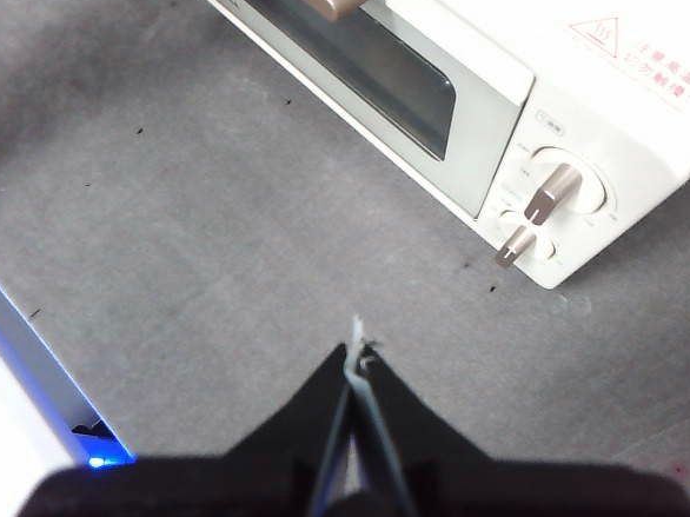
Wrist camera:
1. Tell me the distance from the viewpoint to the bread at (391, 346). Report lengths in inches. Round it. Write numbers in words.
Not in this picture.
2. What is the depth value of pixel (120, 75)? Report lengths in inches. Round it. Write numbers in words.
Seventeen inches.
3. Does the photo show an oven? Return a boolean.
True
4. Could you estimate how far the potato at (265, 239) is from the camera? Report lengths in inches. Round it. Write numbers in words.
Not found.
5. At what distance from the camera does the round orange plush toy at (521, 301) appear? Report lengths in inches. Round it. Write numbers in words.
No round orange plush toy in view.
